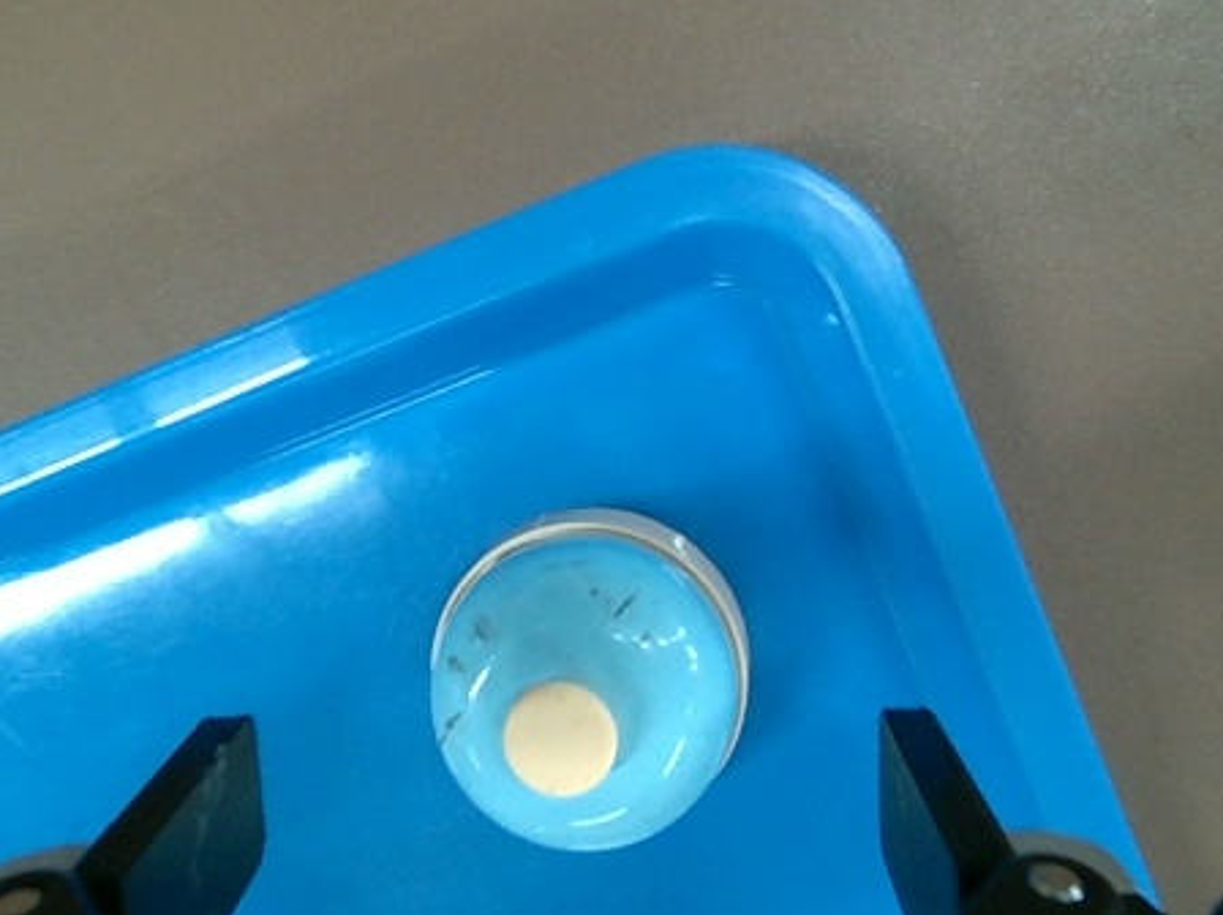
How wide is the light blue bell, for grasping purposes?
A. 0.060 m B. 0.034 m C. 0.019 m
A.
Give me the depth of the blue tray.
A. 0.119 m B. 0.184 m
B.
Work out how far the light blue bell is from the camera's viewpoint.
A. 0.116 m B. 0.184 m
B.
